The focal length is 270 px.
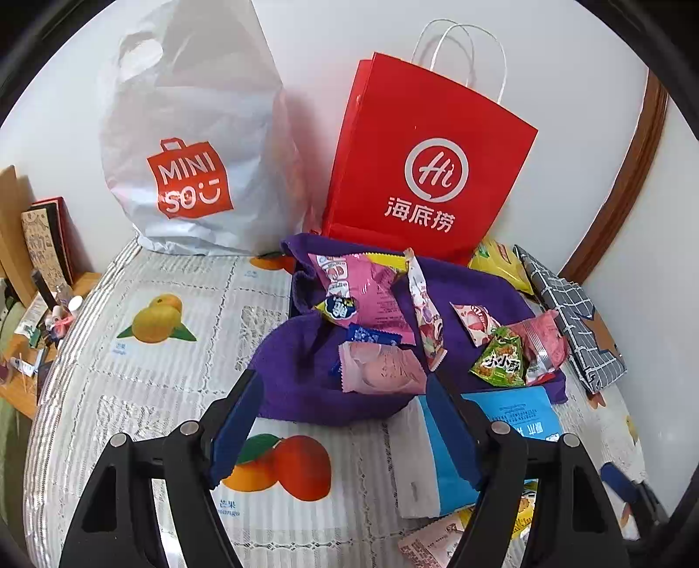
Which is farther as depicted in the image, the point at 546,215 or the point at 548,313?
the point at 546,215

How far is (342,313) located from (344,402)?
9.0 cm

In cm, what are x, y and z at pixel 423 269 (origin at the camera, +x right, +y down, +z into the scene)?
(10.7, -4.7, 35.6)

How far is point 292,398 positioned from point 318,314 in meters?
0.075

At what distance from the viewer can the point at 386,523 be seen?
0.147 m

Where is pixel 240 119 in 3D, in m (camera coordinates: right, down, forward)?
(-0.093, -0.165, 0.187)

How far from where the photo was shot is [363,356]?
0.669 feet

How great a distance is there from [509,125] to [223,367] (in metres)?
0.407

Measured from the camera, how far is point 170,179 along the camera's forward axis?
22.0cm

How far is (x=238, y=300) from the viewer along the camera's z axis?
26.5 cm

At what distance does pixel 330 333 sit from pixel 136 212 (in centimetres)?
27.0

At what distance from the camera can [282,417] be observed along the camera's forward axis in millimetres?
186

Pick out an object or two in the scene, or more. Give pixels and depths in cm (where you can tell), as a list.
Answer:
- long striped stick packet (426,319): 25.1 cm
- cluttered shelf (39,306)
- green triangular packet (500,358): 25.0 cm
- red paper bag (428,166): 27.9 cm
- pale pink packet (380,367): 20.1 cm
- fruit-print cover (153,323): 21.5 cm

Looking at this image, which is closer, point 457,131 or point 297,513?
point 297,513

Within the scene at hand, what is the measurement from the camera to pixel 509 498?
0.043 meters

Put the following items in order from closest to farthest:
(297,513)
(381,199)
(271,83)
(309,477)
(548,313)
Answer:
(297,513) → (309,477) → (271,83) → (548,313) → (381,199)

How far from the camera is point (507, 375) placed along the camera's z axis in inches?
9.52

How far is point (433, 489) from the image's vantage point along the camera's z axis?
0.421ft
